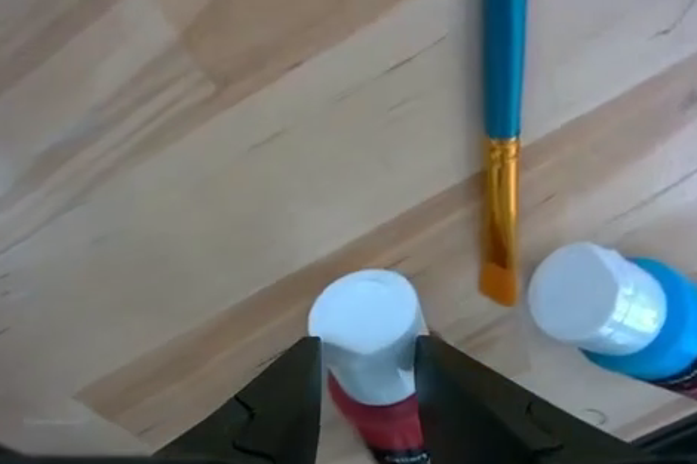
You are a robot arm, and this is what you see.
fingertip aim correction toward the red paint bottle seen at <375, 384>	0.1 centimetres to the right and 0.6 centimetres down.
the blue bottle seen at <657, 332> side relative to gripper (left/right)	Right.
